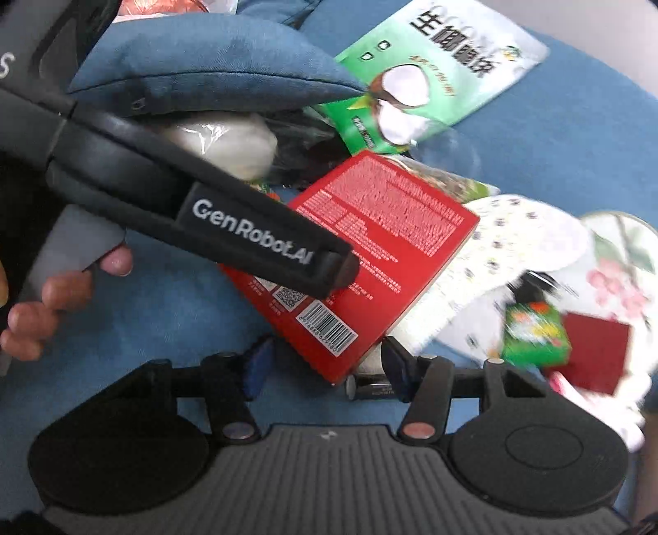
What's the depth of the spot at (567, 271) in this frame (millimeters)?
245 mm
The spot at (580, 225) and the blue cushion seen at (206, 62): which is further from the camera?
the spot at (580, 225)
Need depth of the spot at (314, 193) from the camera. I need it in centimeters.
19.6 cm
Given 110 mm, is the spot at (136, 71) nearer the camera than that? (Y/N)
N
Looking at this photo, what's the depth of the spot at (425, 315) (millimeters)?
206 mm
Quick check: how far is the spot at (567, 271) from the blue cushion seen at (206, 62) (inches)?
14.3 in
